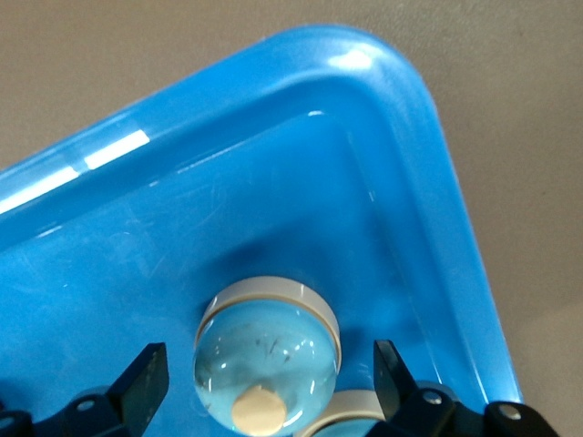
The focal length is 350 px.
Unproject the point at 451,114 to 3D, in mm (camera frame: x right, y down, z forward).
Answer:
(60, -40, 134)

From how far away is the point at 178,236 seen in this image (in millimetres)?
151

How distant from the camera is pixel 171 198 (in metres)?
0.146

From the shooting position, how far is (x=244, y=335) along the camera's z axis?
127 mm

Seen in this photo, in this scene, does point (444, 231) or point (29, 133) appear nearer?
point (444, 231)

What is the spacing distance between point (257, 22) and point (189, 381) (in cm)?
16.5

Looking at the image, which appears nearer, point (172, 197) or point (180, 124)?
point (180, 124)

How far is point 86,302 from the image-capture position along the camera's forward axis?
163 mm

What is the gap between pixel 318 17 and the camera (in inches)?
4.92

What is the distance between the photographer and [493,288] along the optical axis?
15.6 centimetres

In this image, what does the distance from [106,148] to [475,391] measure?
16.2 centimetres

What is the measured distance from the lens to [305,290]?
0.147m

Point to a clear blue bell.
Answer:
(266, 355)

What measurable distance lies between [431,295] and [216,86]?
107mm

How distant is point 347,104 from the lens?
0.122 metres

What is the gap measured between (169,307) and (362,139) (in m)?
0.113

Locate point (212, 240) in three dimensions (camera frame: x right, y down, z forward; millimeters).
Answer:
(-35, 9, 152)

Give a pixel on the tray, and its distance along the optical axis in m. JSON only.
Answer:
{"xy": [392, 182], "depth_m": 0.127}
